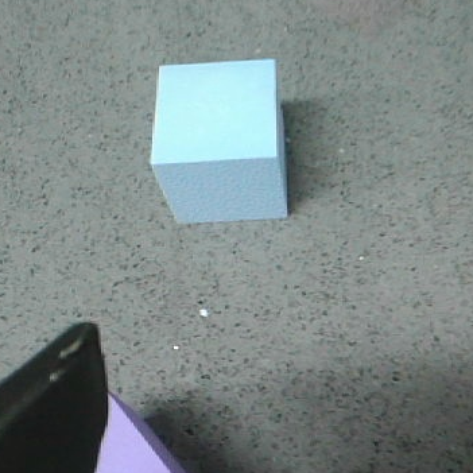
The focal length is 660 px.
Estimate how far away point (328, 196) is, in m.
0.363
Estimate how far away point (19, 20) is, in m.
0.448
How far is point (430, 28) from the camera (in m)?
0.423
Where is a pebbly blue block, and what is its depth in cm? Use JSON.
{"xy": [217, 158], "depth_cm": 30.7}
